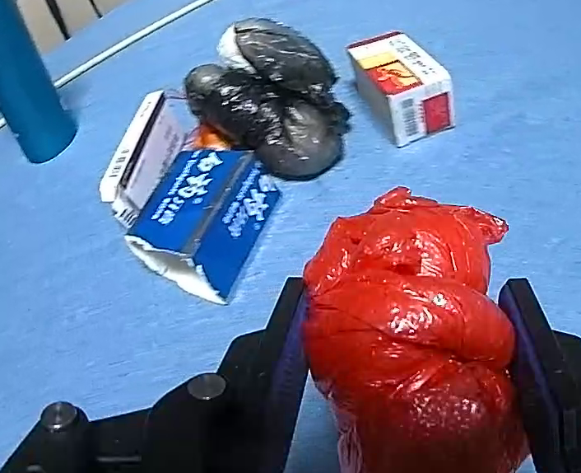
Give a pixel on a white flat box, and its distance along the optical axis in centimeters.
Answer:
(145, 149), 36.2 centimeters

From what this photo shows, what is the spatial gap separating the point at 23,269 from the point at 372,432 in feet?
1.176

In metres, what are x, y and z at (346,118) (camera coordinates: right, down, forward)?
(0.039, -0.085, 0.356)

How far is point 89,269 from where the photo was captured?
1.145 ft

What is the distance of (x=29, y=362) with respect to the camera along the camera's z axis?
0.306 metres

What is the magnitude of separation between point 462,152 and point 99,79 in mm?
425

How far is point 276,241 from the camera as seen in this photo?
1.056 ft

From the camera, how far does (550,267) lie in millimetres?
255

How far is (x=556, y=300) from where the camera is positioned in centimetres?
24.2

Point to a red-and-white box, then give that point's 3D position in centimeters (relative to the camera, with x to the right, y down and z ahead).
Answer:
(404, 87), at (7.4, -9.8, 31.8)

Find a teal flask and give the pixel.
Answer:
(1, 50)

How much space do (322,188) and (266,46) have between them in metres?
0.104

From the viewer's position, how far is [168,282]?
1.060 feet

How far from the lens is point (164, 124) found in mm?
389

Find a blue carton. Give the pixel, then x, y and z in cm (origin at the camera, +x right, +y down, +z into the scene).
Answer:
(206, 215), at (-5.0, -1.1, 29.7)

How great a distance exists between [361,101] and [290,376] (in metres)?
0.331

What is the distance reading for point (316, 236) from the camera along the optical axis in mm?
316

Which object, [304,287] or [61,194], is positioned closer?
[304,287]

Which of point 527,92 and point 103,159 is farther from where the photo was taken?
point 103,159

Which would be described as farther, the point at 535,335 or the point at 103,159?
the point at 103,159

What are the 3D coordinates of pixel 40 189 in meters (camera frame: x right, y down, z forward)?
(-0.235, -0.034, 0.430)

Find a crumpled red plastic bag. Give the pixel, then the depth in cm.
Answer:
(416, 363), 9.3 cm

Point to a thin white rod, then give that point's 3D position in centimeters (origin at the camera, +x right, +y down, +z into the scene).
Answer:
(190, 13), at (-14.1, -28.1, 60.7)
